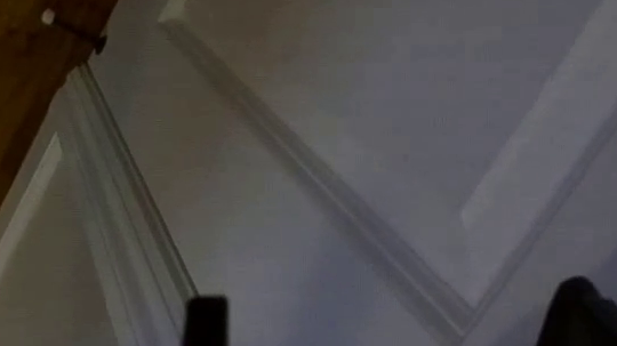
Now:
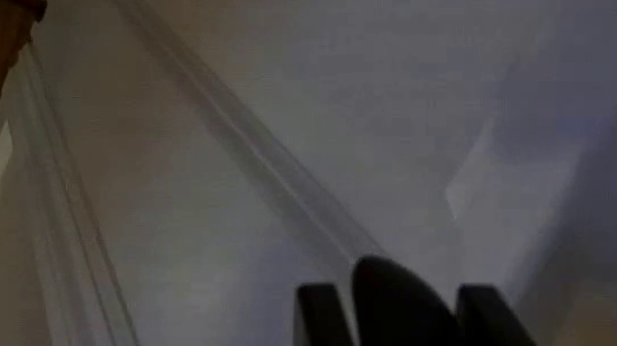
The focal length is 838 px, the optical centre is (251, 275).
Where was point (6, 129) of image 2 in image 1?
[55, 143]
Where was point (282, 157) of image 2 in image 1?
[330, 180]
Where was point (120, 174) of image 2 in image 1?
[179, 186]
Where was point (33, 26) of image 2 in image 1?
[92, 56]
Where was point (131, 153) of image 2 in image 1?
[190, 170]
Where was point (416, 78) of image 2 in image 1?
[439, 129]
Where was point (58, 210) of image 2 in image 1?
[117, 214]
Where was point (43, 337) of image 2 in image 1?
[100, 319]
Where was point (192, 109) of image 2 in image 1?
[250, 138]
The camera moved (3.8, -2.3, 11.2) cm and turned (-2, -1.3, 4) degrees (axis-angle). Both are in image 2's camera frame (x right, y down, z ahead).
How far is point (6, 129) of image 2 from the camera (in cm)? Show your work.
Same point in image 1: (55, 143)
Lens distortion: small
Corrected for the turn = (55, 143) rotated by (2, 1.3, -4) degrees = (64, 127)
Disparity in x = 64 − 6 = 58 px
Pixels from centre = 64 − 251 = -187 px
Depth = (focal length × move right − pixels from centre × move ahead) ÷ disparity = (838 × 3.8 − (-187) × 11.2) ÷ 58 = (3184.4 − (-2094.4)) ÷ 58 = 5278.8 ÷ 58 = 91.0 cm
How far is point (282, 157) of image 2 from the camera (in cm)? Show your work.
Same point in image 1: (330, 180)
Lens distortion: small
Corrected for the turn = (330, 180) rotated by (2, 1.3, -4) degrees = (342, 144)
Disparity in x = 342 − 282 = 60 px
Pixels from centre = 342 − 251 = 91 px
Depth = (focal length × move right − pixels from centre × move ahead) ÷ disparity = (838 × 3.8 − 91 × 11.2) ÷ 60 = (3184.4 − 1019.2) ÷ 60 = 2165.2 ÷ 60 = 36.1 cm
